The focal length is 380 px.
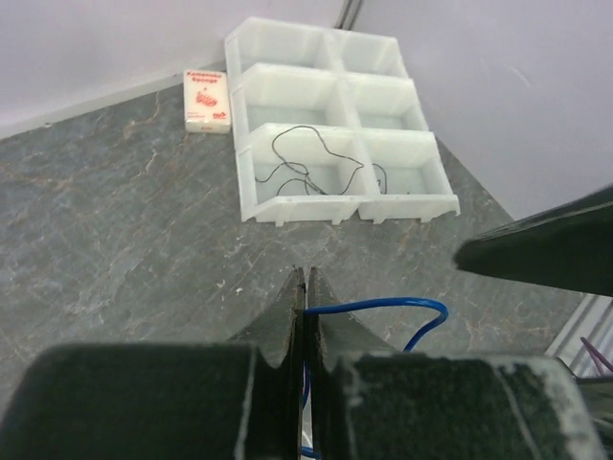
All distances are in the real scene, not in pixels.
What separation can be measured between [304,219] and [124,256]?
24.9cm

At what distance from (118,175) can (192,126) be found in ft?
0.431

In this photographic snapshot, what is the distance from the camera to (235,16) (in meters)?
0.634

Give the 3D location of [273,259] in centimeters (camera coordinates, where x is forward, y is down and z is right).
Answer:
(53.0, 4.0, -5.5)

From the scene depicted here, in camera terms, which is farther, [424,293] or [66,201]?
[424,293]

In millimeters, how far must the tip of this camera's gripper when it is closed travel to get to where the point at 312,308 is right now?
48

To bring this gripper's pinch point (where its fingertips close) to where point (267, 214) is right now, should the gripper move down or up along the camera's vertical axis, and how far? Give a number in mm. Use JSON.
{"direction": "up", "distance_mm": 43}

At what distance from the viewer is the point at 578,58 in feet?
1.813

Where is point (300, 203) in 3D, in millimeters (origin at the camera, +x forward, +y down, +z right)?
(495, -36, -16)

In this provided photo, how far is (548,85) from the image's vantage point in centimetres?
59.9

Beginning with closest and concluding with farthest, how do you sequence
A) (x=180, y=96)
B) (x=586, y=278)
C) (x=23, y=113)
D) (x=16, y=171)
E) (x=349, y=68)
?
(x=586, y=278) → (x=16, y=171) → (x=23, y=113) → (x=180, y=96) → (x=349, y=68)

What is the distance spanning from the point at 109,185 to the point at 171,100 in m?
0.183

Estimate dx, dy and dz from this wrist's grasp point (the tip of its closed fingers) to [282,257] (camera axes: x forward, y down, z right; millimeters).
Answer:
(387, 18, -41)

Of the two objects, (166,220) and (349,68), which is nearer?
(166,220)

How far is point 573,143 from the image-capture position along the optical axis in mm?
611

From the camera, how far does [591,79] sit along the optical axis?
1.813 feet

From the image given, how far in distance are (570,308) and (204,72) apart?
2.423 ft

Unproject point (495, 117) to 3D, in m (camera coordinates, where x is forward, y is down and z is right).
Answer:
(0.687, -0.209, 0.338)

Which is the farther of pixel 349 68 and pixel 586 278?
pixel 349 68

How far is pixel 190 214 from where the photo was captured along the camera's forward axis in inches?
20.70

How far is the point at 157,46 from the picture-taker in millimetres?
582

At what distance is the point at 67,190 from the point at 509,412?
57.8 cm

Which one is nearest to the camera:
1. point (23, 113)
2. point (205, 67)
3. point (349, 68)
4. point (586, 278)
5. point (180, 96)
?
point (586, 278)

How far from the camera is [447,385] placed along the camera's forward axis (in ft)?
0.103

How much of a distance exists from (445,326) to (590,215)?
0.482 meters

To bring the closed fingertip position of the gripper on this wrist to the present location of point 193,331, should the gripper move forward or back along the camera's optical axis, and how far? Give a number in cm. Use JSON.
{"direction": "forward", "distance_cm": 31.0}

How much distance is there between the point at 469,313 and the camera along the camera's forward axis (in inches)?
22.91
